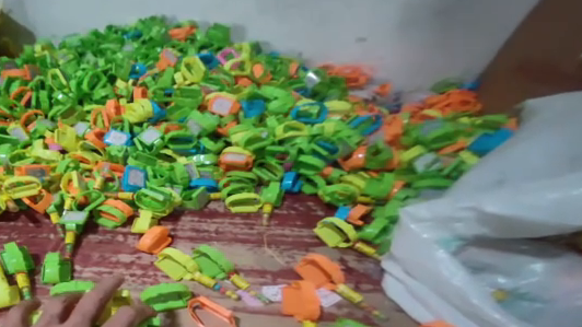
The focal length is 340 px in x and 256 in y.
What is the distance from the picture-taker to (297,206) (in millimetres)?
635

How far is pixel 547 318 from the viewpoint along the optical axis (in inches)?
18.69

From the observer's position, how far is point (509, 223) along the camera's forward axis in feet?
1.526

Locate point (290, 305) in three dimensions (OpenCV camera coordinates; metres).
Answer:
(0.012, 0.199, 0.376)

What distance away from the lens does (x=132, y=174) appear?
0.527 meters

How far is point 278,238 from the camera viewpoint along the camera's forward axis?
0.529 m

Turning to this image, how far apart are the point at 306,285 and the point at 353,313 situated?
0.259 ft

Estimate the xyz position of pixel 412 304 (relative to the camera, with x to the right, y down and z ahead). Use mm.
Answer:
(134, 203, 422)

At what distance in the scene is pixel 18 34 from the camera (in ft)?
3.049

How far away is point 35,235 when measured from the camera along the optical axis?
0.405m

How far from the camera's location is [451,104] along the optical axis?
1.218 m

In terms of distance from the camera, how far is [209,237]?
49.6cm

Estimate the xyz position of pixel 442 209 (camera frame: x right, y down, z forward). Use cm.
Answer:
(15.5, 7.3, 47.6)
